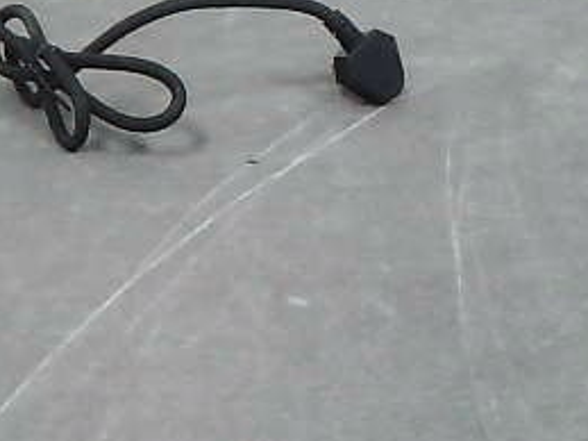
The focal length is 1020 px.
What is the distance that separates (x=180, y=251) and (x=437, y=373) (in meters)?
0.120

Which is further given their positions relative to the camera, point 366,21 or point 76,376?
point 366,21

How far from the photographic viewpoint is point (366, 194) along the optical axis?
0.469 metres

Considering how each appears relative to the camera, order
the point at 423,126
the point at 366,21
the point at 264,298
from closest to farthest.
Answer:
the point at 264,298 → the point at 423,126 → the point at 366,21

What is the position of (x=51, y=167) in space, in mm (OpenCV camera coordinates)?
(-114, -26, 479)

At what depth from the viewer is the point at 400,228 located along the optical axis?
0.442m

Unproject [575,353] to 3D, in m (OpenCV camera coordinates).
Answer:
(0.097, 0.047, 0.368)

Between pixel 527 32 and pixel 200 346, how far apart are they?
396 mm

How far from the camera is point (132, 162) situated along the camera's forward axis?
0.487m

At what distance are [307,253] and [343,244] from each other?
17mm

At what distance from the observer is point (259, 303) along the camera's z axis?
38.4cm

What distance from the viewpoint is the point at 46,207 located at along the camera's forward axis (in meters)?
0.441

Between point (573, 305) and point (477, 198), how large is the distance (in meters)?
0.090

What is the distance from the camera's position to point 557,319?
0.387 meters

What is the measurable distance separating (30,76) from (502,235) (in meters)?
0.248

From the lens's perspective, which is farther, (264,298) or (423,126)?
(423,126)

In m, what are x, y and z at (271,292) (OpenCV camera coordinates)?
(-0.008, 0.027, 0.391)

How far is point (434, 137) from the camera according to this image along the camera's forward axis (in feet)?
1.740

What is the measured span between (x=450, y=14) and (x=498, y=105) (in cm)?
15.3

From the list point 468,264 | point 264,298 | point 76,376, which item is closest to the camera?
point 76,376

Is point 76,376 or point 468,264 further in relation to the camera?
point 468,264

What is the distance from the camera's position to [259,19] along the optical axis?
2.235 ft

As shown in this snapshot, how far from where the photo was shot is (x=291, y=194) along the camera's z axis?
46.6 cm
